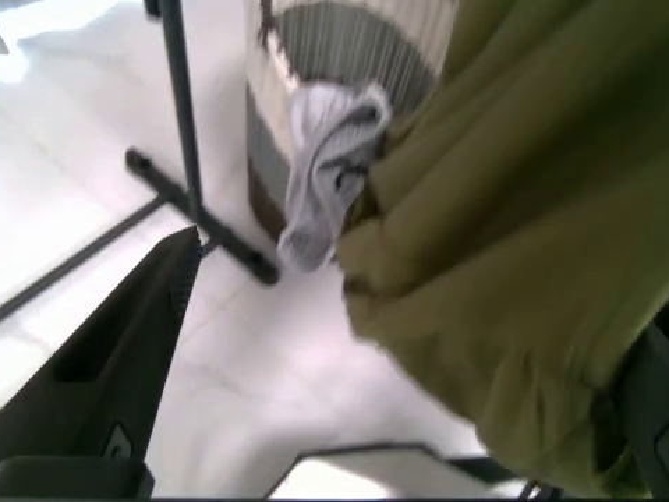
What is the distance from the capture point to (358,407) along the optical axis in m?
0.78

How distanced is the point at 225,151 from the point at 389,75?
0.39 metres

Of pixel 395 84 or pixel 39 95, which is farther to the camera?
pixel 39 95

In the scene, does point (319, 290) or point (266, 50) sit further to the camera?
point (319, 290)

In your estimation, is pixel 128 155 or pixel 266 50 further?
pixel 128 155

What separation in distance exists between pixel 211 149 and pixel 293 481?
28.51 inches

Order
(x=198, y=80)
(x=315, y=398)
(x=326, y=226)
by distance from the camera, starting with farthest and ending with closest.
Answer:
(x=198, y=80) → (x=315, y=398) → (x=326, y=226)

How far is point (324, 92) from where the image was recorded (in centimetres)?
46.6

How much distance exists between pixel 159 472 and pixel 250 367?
8.07 inches

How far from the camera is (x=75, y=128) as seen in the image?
95.4 centimetres

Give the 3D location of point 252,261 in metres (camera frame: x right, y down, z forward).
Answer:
(-0.152, 0.019, 0.853)

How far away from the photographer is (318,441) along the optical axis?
74.5 centimetres

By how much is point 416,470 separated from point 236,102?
2.878 ft

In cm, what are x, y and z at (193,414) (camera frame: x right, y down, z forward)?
(-22.7, 26.4, 72.9)

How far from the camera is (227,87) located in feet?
3.56

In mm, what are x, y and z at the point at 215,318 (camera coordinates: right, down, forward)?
(-212, 121, 811)

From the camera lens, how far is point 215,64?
3.652 feet

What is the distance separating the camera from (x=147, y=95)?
3.388 ft

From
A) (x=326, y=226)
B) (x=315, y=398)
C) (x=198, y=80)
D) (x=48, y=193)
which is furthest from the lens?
(x=198, y=80)

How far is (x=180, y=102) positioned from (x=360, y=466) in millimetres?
522

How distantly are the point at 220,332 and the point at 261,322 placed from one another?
2.87 inches

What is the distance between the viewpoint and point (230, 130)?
1.02 metres

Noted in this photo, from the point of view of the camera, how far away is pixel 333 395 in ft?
2.57
